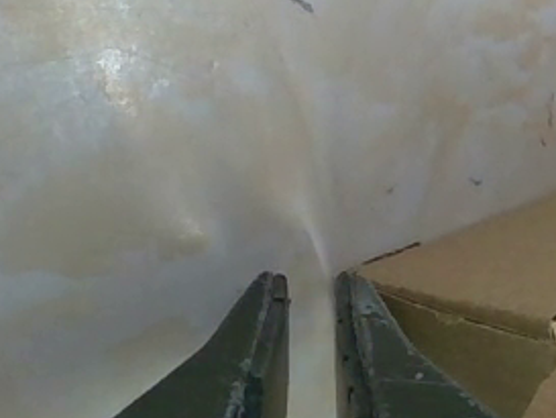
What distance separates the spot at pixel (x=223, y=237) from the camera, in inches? 5.8 in
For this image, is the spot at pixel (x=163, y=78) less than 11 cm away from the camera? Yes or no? no
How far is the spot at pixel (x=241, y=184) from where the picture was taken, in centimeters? 14.9 cm
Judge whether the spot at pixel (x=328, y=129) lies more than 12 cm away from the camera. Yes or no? yes
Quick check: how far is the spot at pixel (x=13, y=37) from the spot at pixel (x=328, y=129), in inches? 2.2 in
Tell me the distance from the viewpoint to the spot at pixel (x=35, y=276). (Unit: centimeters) 13.2 cm
